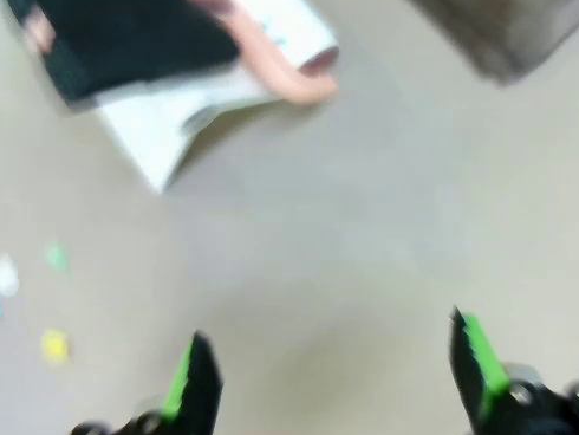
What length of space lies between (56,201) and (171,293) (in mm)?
112

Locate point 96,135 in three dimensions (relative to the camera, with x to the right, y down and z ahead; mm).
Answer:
(-140, -59, 284)

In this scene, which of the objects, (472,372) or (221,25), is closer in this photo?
(472,372)

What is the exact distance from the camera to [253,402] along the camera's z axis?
0.914ft

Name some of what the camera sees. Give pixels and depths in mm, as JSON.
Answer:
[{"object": "flat black block", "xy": [119, 26], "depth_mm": 149}, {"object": "white stand", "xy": [150, 137], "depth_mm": 250}]

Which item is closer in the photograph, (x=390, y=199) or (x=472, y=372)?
(x=472, y=372)

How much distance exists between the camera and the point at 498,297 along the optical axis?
0.904ft

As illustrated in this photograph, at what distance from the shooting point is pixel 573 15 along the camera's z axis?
0.898 ft

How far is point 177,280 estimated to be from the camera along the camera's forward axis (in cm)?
28.0

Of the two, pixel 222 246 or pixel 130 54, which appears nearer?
pixel 130 54

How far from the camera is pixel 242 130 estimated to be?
281mm

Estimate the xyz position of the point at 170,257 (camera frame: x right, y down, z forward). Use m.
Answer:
(-0.081, 0.026, 0.281)

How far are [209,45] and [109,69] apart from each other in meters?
0.056

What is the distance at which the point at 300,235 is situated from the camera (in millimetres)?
279

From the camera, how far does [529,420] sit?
0.262 feet

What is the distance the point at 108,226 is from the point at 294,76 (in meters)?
0.165

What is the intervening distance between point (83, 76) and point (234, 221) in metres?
0.164

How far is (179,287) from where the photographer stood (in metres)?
0.280
